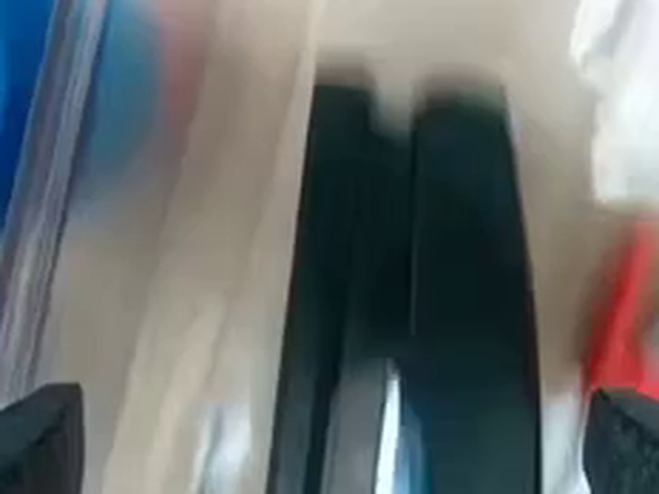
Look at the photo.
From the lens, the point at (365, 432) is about 20 centimeters away.
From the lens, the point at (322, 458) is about 20 centimeters away.
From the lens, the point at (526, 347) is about 17 centimeters away.
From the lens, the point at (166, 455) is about 23 centimeters away.
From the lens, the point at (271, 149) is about 22 centimeters away.
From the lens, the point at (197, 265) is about 22 centimeters away.
